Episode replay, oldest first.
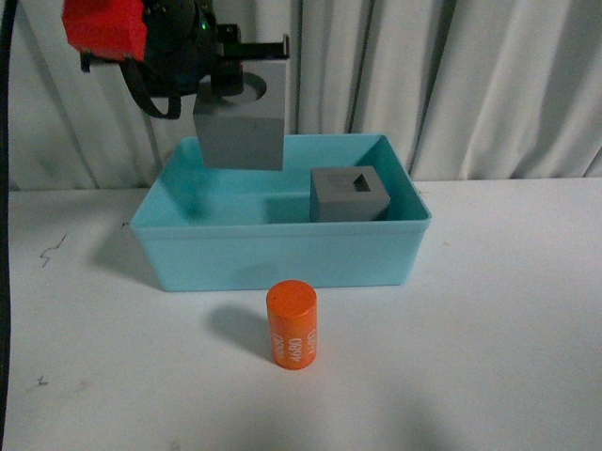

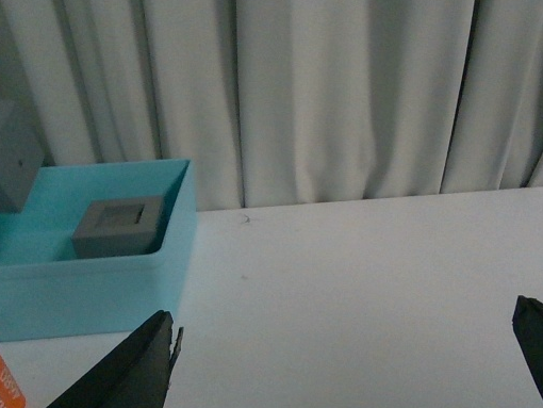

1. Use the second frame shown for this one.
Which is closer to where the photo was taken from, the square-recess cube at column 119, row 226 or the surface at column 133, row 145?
square-recess cube at column 119, row 226
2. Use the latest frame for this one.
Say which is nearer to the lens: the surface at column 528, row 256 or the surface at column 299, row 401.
surface at column 299, row 401
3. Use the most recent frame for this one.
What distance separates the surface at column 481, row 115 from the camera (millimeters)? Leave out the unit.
619
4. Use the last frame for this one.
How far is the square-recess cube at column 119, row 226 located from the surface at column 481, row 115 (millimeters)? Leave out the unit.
527
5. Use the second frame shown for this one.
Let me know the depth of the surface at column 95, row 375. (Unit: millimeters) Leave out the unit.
77
